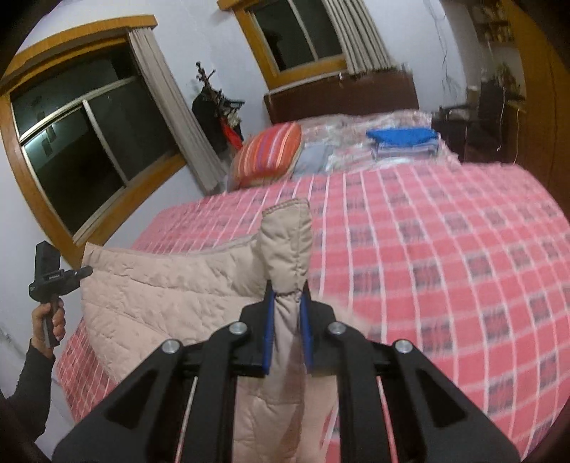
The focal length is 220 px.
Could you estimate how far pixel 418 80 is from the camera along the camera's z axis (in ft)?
6.366

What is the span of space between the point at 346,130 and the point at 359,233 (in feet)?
6.666

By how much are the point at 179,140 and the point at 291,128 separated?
3.928 ft

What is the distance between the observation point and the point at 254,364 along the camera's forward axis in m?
0.069

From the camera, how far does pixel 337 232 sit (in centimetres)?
51.2

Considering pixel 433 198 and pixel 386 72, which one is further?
pixel 386 72

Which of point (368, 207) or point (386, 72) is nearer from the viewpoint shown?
point (368, 207)

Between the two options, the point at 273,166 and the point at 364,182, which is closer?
the point at 364,182

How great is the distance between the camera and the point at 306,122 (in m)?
2.627

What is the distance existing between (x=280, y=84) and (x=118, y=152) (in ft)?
7.655

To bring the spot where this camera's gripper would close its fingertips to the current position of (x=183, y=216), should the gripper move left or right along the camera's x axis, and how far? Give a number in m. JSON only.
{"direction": "left", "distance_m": 0.489}

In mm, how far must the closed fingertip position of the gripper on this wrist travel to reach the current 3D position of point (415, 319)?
277

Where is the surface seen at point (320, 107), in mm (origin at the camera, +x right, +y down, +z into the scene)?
(470, -1719, 2636)

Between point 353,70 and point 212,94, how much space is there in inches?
71.21

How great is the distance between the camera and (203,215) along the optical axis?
2.855 feet

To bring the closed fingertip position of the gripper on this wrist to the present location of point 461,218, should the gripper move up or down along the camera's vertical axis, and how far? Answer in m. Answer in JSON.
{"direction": "up", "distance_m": 0.072}

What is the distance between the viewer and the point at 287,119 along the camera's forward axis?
2892 millimetres

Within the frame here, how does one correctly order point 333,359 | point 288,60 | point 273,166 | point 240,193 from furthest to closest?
point 288,60
point 273,166
point 240,193
point 333,359

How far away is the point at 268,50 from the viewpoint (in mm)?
2341

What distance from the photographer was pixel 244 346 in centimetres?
7.8

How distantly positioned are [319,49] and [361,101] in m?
0.943

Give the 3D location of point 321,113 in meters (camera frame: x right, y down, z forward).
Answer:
(0.483, -1.648, 2.688)

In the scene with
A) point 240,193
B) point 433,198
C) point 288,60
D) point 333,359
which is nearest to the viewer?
point 333,359

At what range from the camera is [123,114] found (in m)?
1.515

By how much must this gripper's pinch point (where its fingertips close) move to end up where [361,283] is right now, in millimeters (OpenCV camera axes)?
(137, 55, 253)

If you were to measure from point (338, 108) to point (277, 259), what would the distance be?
3052 mm

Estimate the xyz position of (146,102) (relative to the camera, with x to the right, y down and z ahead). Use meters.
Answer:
(-1.527, -1.435, 1.726)
